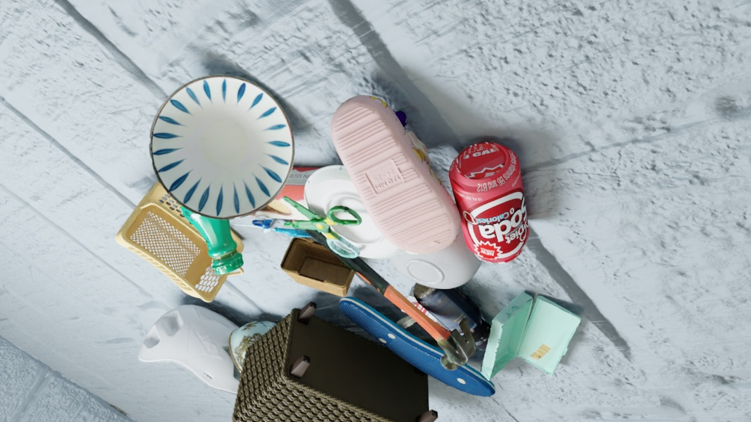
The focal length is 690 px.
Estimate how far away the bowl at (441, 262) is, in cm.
91.3
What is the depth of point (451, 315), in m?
0.992
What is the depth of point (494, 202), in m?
0.737
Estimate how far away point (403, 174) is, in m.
0.731
